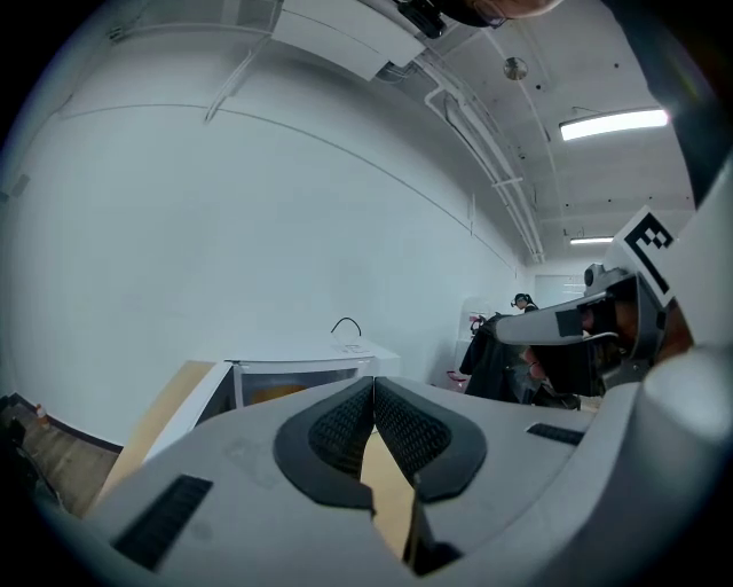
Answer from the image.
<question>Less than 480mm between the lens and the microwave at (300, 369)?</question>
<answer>yes</answer>
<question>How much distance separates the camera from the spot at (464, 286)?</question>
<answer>It's roughly 1739mm from the lens.</answer>
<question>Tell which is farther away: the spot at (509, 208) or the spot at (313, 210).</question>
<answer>The spot at (509, 208) is further.</answer>
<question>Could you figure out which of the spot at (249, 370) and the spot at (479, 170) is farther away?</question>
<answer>The spot at (479, 170) is more distant.</answer>
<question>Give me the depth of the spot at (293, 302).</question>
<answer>The spot at (293, 302) sits about 843mm away.</answer>
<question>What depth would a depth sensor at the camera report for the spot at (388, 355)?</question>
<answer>I'd say 460mm.</answer>
